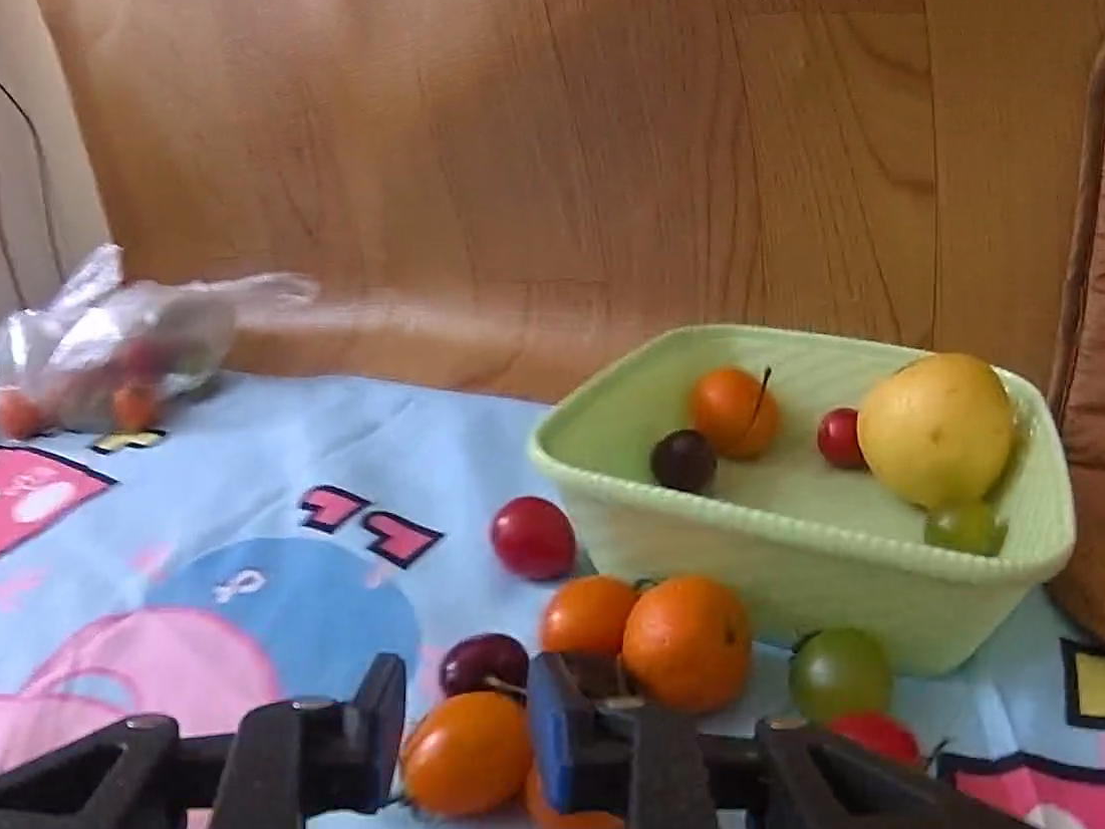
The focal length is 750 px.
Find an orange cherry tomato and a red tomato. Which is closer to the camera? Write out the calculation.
Orange cherry tomato: pixel (465, 763), depth ~ 17.1 cm
Red tomato: pixel (531, 536), depth ~ 25.3 cm
Comparison: 17.1 < 25.3
Answer: orange cherry tomato
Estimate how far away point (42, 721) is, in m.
0.23
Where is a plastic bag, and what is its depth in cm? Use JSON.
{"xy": [96, 359], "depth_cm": 44.8}
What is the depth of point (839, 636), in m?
0.18
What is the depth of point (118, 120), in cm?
53.8
